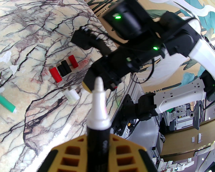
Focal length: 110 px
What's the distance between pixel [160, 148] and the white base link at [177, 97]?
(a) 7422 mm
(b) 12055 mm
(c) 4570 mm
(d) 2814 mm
(d) 2814 mm
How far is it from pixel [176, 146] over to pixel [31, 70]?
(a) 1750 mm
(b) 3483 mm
(b) 3483 mm
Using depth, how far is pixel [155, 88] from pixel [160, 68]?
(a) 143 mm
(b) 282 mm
(a) 143 mm
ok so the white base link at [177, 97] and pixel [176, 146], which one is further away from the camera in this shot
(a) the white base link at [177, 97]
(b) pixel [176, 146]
(b) pixel [176, 146]
